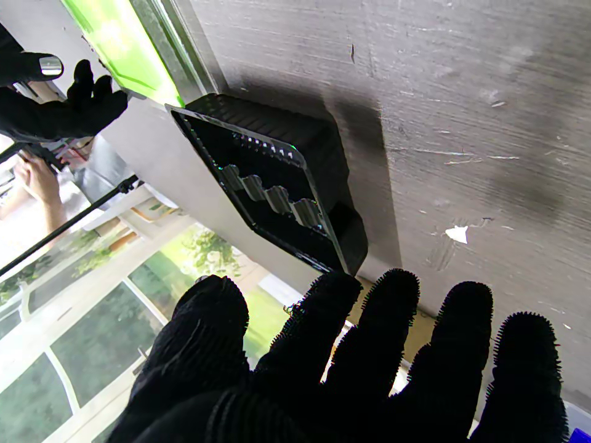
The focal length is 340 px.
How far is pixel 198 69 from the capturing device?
266 mm

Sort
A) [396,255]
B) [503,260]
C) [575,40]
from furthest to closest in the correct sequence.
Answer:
[396,255] → [503,260] → [575,40]

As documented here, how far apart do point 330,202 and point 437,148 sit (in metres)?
0.07

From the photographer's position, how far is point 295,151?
6.81 inches

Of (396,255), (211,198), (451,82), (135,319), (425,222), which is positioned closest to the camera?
(451,82)

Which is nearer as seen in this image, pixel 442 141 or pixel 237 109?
pixel 442 141

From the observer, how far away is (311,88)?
19.0 cm

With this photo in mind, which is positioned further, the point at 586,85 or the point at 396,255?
the point at 396,255

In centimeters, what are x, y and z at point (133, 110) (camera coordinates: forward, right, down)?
(50.5, -23.5, -16.1)

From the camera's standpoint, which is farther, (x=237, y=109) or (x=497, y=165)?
(x=237, y=109)

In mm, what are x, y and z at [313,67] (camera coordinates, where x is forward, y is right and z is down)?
(177, 9, -79)

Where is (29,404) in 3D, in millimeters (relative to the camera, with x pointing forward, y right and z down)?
(649, -514, 354)

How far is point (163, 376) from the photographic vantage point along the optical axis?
0.267 ft

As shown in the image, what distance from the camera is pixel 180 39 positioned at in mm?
251

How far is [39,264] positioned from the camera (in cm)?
99.8

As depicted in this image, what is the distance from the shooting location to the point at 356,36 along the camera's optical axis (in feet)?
0.47

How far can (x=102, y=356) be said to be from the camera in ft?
2.21

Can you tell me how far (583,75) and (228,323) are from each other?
0.418 feet

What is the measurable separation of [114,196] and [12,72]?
0.95 m

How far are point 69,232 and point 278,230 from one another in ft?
3.42

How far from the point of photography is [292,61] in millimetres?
184

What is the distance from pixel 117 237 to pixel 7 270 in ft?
1.21

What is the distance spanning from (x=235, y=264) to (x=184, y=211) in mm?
268
